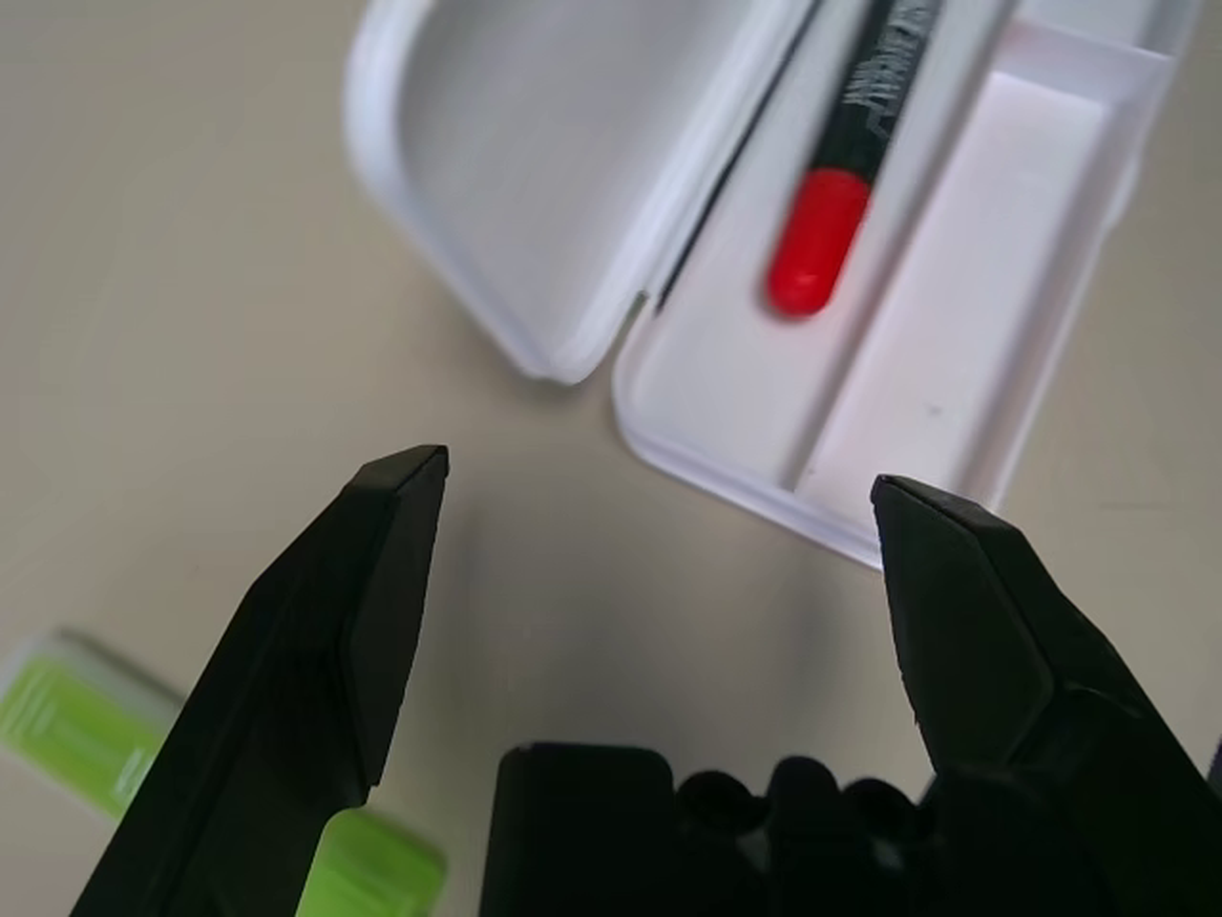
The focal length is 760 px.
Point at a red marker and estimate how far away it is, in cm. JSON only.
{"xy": [841, 191], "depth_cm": 17.4}
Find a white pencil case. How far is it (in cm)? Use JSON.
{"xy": [556, 172], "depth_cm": 14.6}
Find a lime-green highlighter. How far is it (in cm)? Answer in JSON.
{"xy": [77, 736], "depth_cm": 16.3}
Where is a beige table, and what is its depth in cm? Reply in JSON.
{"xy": [191, 287], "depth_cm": 20.2}
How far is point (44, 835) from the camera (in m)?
0.167
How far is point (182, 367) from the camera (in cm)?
19.6
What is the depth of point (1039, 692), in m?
0.076
